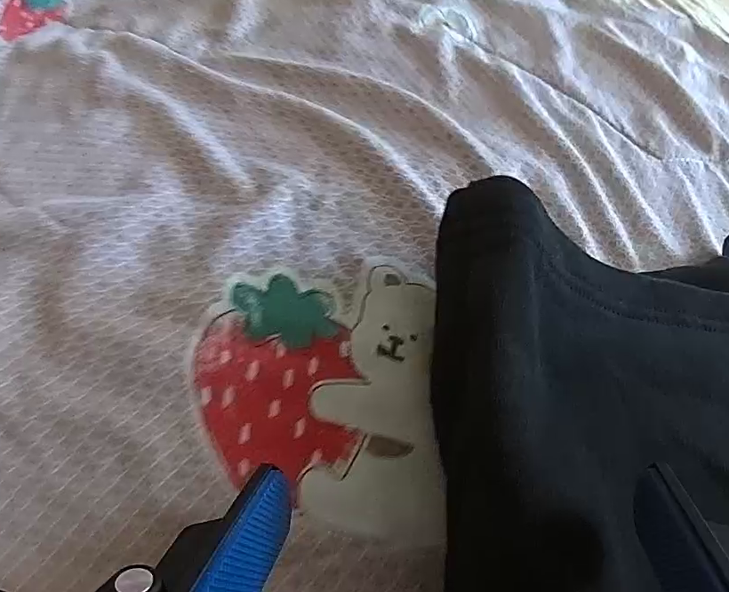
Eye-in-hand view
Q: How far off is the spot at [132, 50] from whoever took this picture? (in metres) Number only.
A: 0.238
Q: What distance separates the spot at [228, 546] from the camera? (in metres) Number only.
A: 0.086
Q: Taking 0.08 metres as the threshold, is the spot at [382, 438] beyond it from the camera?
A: yep
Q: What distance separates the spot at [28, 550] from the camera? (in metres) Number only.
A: 0.113
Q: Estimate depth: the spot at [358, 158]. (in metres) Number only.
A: 0.202
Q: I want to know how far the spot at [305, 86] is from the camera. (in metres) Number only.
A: 0.229
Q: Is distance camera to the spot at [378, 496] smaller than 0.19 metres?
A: yep
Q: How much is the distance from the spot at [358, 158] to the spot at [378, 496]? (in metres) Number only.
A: 0.123
